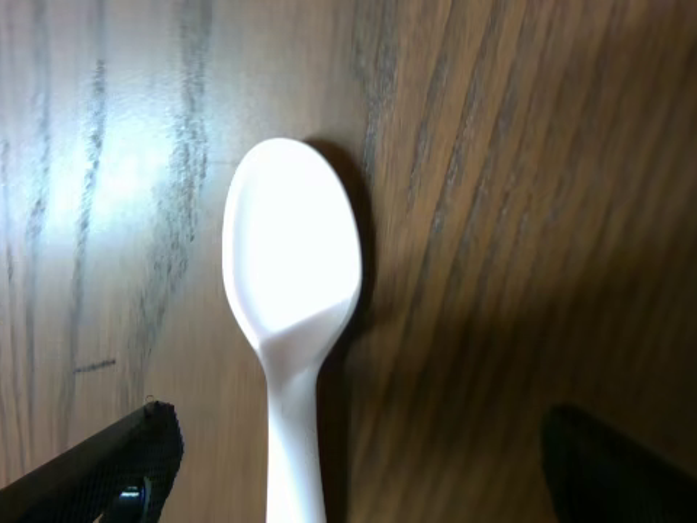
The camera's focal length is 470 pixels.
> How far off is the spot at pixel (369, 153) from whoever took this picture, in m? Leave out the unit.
0.110
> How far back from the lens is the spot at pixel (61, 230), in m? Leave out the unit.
0.121
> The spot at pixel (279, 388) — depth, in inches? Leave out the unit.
4.8
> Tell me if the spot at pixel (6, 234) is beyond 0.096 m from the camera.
yes
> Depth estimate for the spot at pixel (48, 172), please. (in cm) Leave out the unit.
11.7
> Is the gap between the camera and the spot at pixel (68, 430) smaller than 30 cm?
yes
